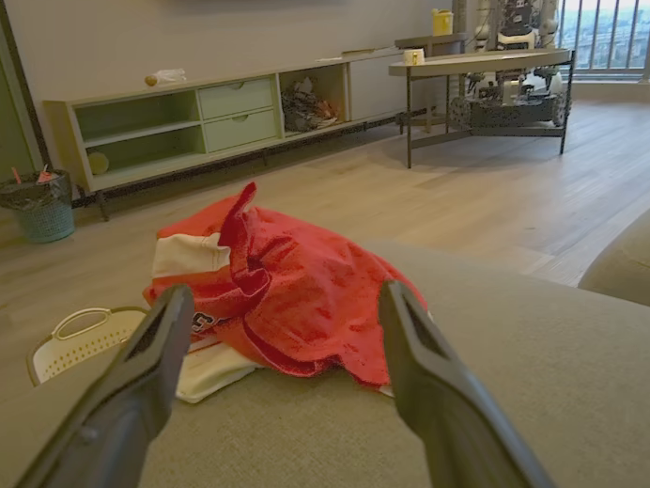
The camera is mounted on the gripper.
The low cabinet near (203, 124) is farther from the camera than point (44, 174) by 0.3m.
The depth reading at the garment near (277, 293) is 0.3m.
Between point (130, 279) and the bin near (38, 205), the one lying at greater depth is the bin near (38, 205).
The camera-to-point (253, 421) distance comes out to 0.3m.
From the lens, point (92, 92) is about 1.9m away.
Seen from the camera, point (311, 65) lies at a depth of 2.2m.
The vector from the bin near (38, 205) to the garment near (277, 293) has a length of 1.6m.
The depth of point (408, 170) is 2.1m.
